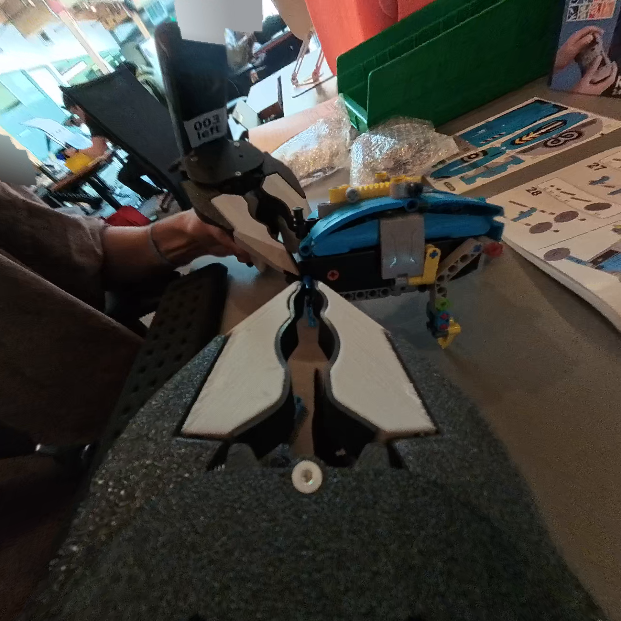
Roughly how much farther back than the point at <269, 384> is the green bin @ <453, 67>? ~25.2 centimetres
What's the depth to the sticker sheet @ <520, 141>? ~29.3 centimetres
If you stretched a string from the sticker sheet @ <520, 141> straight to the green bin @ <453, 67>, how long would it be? ~13.2 centimetres
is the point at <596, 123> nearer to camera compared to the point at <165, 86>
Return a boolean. false
